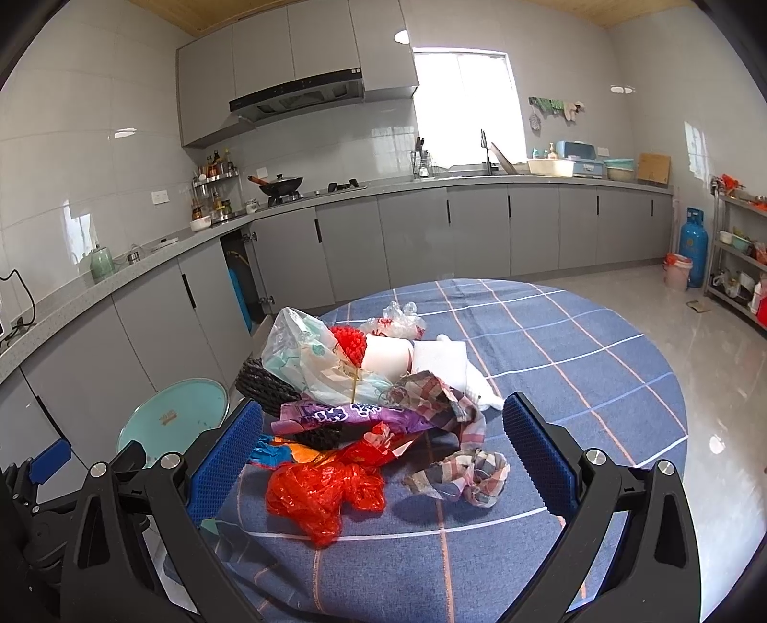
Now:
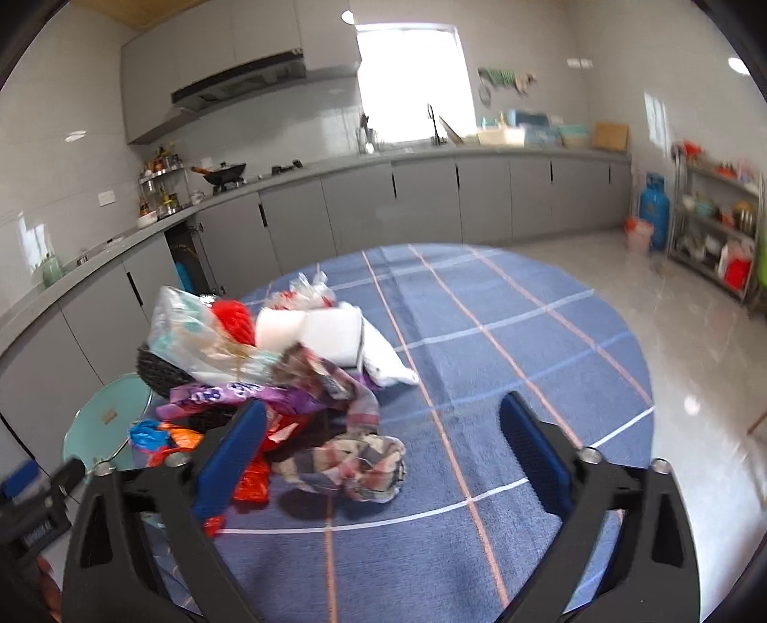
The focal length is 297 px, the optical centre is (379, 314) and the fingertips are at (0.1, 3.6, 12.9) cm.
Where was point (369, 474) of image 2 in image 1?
[486, 482]
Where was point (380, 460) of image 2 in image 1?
[495, 471]
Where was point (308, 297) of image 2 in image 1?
[404, 326]
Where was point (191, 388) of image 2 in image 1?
[307, 406]
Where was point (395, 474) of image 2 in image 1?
[504, 483]
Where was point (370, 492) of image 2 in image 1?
[486, 497]
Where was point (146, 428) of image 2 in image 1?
[260, 442]
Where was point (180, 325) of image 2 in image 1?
[307, 347]
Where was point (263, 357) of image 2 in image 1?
[374, 381]
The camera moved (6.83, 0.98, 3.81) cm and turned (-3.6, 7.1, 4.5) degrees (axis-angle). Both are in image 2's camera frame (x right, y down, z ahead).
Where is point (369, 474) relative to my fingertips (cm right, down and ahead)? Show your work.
In image 1: (486, 482)
Lens distortion: too large to triangulate
Depth ≈ 15.5 cm
Right of the camera ≈ -0.6 cm
Down from the camera ≈ 9.3 cm
From the fingertips = (right, down, depth) - fingertips = (-0.6, 9.3, 15.5) - (0.1, 3.6, 12.9) = (-0.7, 5.7, 2.6) cm
Between the fingers? no
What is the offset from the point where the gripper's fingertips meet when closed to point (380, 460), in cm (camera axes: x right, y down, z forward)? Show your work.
In image 1: (495, 471)
Lens distortion: too large to triangulate
Depth ≈ 16.1 cm
Right of the camera ≈ 0.0 cm
Down from the camera ≈ 8.7 cm
From the fingertips = (right, down, depth) - fingertips = (0.0, 8.7, 16.1) - (0.1, 3.6, 12.9) = (-0.1, 5.1, 3.2) cm
Between the fingers? no
